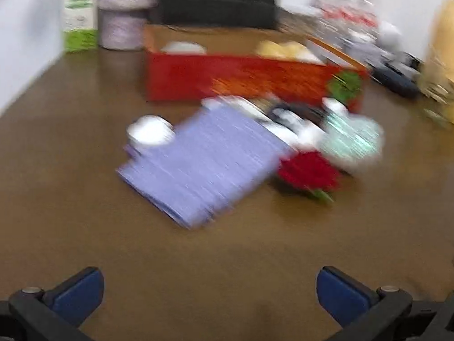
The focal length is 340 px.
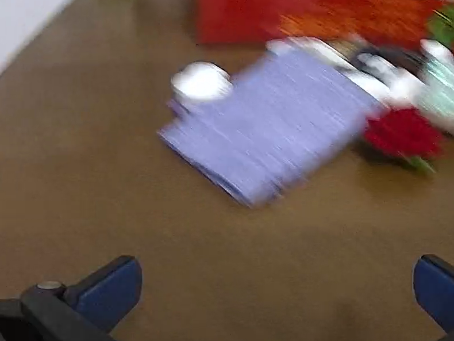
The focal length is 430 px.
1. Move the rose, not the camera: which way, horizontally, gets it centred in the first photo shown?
left
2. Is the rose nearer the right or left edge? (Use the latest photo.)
right
